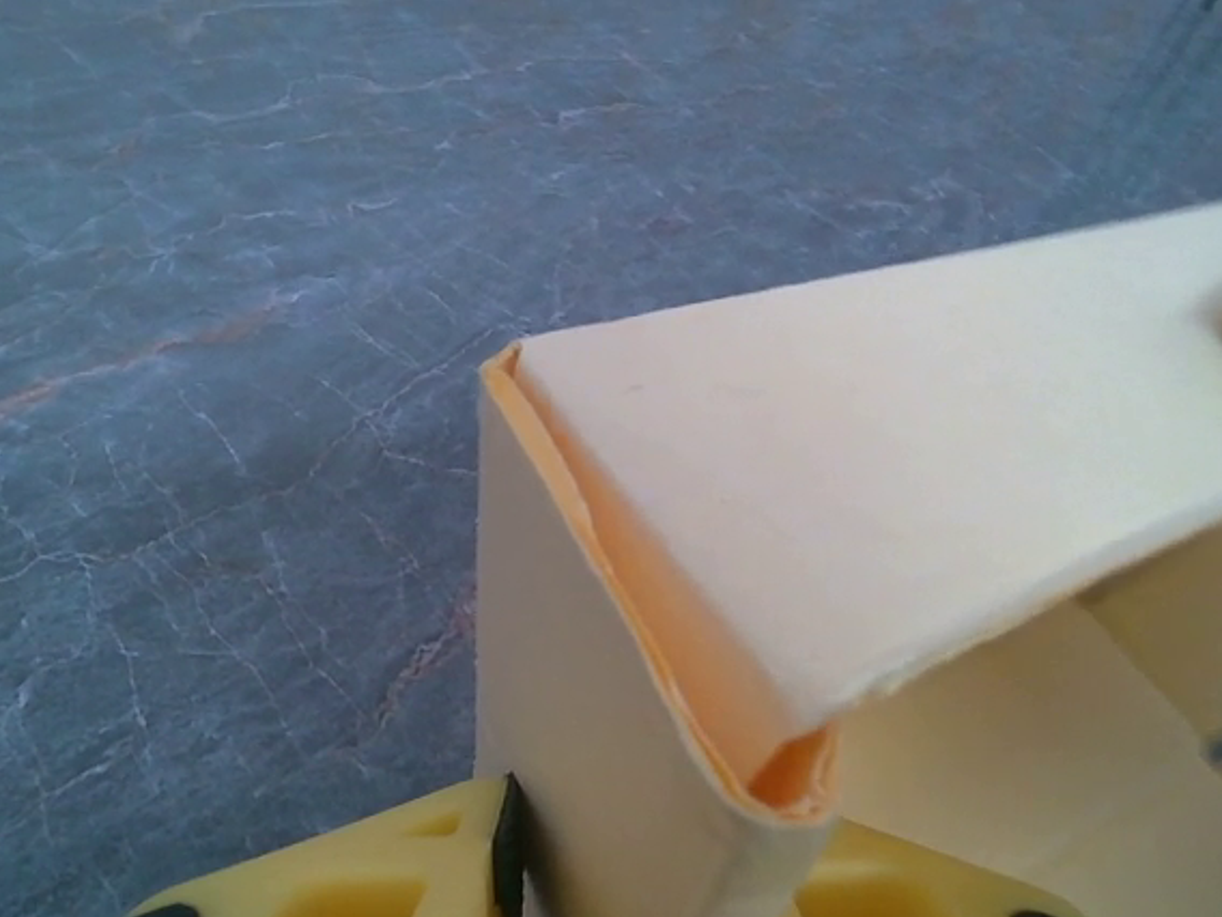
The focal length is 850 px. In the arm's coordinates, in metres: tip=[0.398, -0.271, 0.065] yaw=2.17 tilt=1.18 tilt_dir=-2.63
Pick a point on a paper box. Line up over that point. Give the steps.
Paper box: pixel (883, 549)
Spot straight below the gripper: (602, 821)
Error right in the image ≈ 0.008 m
Error up in the image ≈ -0.003 m
Image right, in the arm's axes = (cos(yaw), sin(yaw)) = (cos(2.17), sin(2.17)) = (-0.564, 0.826)
Image up, in the arm's axes = (-sin(yaw), cos(yaw)) = (-0.826, -0.564)
Move = error right × image right + error up × image up = 0.008 × (-0.564, 0.826) + (-0.003) × (-0.826, -0.564) = (-0.002, 0.008) m
Goal = tip + move = (0.398, -0.271) + (-0.002, 0.008) = (0.396, -0.263) m
Length of the move = √((-0.002)² + 0.008²) = 0.008 m
Lined up before moving (within 0.02 m)? 0.008 < 0.02, so yes
